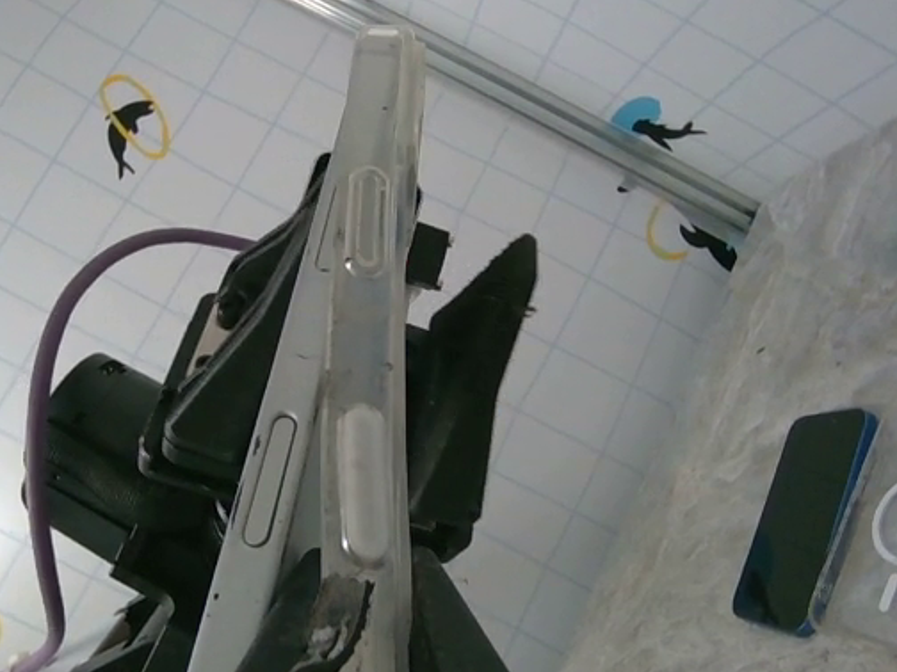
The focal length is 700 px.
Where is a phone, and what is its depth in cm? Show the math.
Pixel: (794, 562)
Opposite edges: (771, 626), (844, 411)
Size in the image = √((844 − 771)² + (626 − 411)²) = 227 px
Actual size ≈ 14.6 cm
Depth = focal length × actual size ÷ size in the image = 700 × 14.6 ÷ 227 = 45.0 cm
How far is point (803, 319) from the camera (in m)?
0.565
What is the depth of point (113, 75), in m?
0.793
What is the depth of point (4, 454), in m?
0.716
